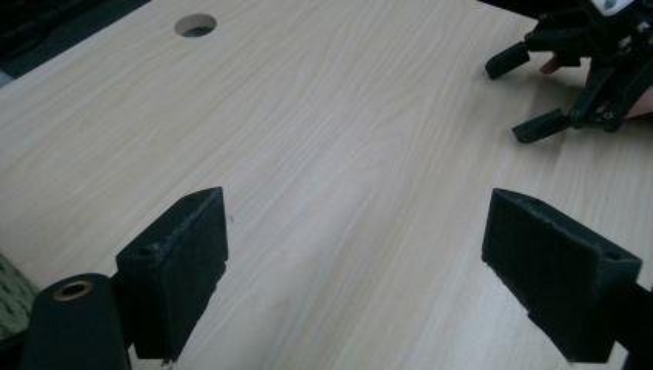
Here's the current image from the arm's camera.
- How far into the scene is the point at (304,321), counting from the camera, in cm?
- Roughly 22.6 cm.
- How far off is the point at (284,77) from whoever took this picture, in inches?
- Roughly 14.0 in.
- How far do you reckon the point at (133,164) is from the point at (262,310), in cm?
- Roughly 17.5 cm.
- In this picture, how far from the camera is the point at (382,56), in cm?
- Roughly 37.9 cm.
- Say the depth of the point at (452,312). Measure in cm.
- Roughly 23.2 cm.
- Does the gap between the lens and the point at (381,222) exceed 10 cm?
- Yes.
